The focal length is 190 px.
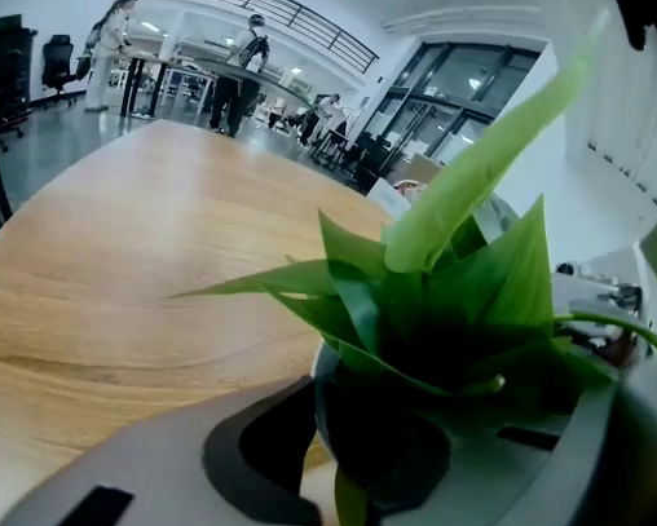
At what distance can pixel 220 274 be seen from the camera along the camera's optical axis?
17.8 cm

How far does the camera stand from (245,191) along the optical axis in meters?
0.34

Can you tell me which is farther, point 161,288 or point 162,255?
point 162,255

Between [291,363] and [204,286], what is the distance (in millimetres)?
105

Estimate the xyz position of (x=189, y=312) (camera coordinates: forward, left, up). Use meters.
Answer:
(0.132, 0.112, -0.038)

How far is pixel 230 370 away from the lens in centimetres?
11.8

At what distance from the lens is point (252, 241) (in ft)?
0.81

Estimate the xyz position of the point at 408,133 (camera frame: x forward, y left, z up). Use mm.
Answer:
(3792, -1753, 2867)

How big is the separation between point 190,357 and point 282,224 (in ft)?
0.83

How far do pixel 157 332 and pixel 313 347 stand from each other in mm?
131

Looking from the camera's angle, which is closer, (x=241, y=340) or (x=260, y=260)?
(x=241, y=340)

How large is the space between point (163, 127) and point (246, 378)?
2.300 ft

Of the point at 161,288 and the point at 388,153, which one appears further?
the point at 388,153

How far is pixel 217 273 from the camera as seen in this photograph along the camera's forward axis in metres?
0.18

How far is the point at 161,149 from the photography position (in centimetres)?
30.7

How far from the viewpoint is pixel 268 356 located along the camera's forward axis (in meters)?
0.14

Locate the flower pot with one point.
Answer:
[376,450]

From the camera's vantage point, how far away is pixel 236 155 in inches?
18.73
